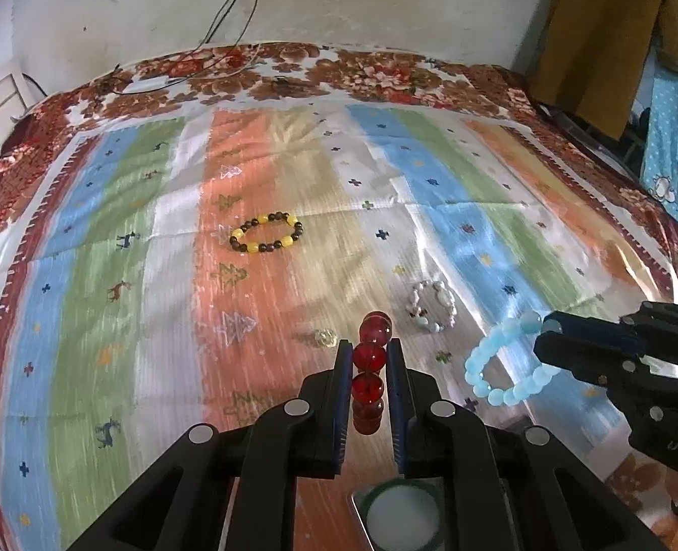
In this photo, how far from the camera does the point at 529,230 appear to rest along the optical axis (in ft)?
1.516

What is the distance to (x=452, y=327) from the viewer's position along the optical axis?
315mm

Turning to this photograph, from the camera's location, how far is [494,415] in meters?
0.246

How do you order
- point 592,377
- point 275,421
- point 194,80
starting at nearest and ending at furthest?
point 275,421
point 592,377
point 194,80

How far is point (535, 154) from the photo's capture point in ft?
2.348

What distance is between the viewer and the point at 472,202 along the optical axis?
48.2cm

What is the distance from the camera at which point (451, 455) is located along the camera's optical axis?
0.199 ft

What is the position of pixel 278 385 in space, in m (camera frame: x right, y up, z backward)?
(-0.055, -0.096, -0.258)

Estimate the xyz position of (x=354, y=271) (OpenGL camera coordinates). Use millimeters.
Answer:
(17, 5, -354)

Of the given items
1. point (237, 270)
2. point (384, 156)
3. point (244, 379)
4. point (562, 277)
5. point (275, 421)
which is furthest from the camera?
point (384, 156)

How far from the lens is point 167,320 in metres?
0.280

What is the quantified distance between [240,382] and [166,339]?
0.290 ft

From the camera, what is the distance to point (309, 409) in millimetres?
79

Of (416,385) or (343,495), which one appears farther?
(343,495)

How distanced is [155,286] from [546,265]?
21.31 inches

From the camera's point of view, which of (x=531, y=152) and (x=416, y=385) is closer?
(x=416, y=385)

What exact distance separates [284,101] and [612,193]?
951 mm

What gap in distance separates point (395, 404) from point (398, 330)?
0.233 metres

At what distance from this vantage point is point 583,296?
37.2 centimetres

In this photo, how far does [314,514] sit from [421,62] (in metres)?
1.241

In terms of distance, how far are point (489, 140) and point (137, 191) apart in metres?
0.815

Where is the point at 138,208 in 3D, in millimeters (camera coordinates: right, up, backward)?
(-296, 96, -379)

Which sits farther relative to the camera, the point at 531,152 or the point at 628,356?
the point at 531,152
